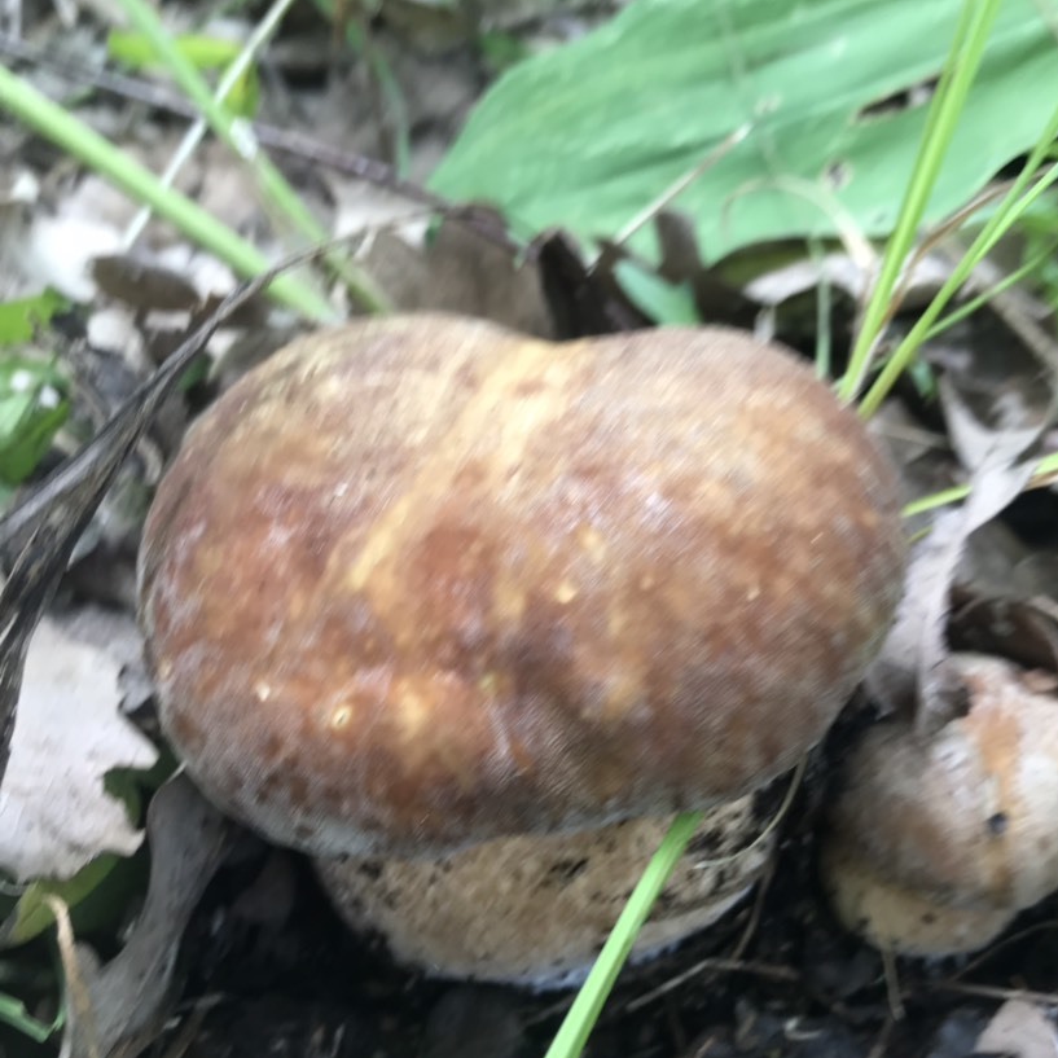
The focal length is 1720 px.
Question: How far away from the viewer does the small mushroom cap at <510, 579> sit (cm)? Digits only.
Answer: 19.9

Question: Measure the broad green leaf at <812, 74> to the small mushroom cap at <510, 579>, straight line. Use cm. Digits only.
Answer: 14.3

